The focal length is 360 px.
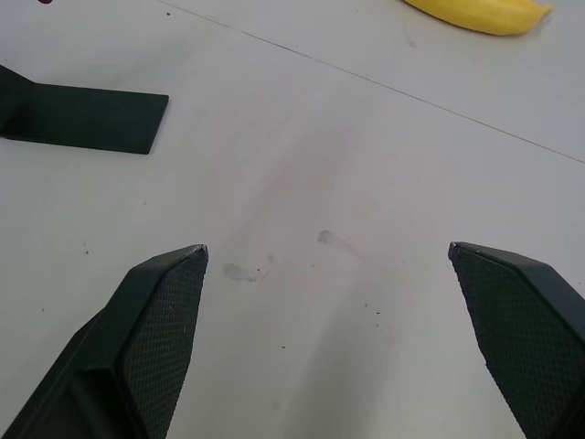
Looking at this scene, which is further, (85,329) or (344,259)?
(344,259)

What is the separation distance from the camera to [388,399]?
153 mm

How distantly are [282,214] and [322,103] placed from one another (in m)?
0.105

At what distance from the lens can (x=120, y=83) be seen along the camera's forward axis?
0.840 ft

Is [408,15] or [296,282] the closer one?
[296,282]

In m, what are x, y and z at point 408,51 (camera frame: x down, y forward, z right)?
(-0.146, 0.317, 0.102)

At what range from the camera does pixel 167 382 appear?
0.236 feet

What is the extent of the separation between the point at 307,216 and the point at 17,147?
179 millimetres

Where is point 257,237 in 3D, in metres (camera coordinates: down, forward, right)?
(0.011, 0.197, -0.019)

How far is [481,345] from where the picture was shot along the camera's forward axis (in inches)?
3.42

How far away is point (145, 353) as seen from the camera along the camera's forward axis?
0.063 metres

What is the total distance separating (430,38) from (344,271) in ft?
0.859

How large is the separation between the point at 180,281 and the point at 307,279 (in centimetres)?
11.0

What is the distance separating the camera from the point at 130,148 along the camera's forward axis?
0.727 ft

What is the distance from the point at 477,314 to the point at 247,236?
0.129 metres

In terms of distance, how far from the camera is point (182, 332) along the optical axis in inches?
3.20

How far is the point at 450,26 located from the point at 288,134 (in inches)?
8.96

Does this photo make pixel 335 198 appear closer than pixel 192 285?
No

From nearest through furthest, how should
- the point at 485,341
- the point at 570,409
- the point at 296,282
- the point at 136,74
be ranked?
the point at 570,409 → the point at 485,341 → the point at 296,282 → the point at 136,74

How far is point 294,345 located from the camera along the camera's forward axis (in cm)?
16.4

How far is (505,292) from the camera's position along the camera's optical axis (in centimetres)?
7.6

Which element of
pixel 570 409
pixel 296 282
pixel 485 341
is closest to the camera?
pixel 570 409

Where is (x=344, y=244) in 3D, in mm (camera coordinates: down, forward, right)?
(15, 199, 28)
